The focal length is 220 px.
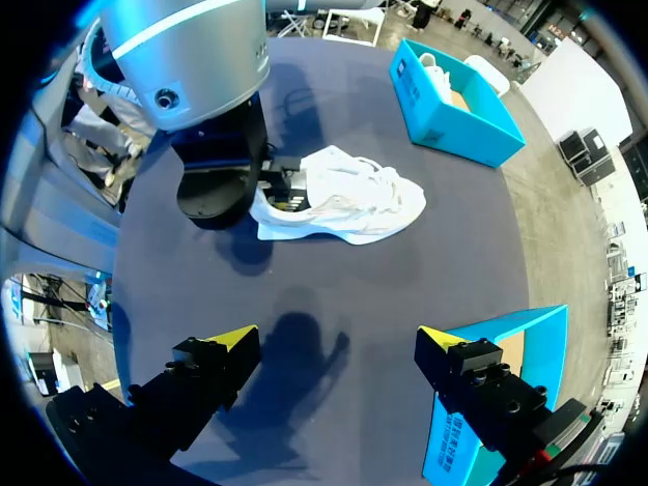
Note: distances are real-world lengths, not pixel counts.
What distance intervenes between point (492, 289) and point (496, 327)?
0.481 ft

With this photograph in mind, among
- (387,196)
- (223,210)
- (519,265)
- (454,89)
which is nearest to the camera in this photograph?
(223,210)

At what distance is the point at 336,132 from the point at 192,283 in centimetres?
40.2

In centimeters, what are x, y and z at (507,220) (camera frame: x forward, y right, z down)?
(42.3, 47.9, -6.6)

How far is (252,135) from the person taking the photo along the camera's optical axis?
0.513ft

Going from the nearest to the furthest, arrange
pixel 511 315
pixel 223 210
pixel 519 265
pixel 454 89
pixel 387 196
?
1. pixel 223 210
2. pixel 387 196
3. pixel 511 315
4. pixel 519 265
5. pixel 454 89

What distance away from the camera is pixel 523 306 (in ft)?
1.186

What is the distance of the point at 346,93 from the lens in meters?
0.467

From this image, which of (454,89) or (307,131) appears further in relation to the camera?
(454,89)

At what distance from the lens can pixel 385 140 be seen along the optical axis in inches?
16.97

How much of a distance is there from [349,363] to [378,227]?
0.712 ft

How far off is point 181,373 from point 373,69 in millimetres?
791

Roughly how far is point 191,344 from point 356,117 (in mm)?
514

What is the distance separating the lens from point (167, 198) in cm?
34.5

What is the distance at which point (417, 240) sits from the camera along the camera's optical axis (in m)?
0.372

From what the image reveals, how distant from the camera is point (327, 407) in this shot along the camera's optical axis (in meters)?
0.278

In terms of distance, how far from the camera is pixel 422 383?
11.80 inches

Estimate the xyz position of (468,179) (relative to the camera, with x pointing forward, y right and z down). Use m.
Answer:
(0.435, 0.349, -0.160)

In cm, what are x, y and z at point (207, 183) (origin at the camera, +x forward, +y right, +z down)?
(15.6, -9.5, -4.8)

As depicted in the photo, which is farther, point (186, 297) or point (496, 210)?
point (496, 210)

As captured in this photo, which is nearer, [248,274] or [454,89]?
[248,274]

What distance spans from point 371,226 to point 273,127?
29.9cm

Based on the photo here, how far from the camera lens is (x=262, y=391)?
0.277 m
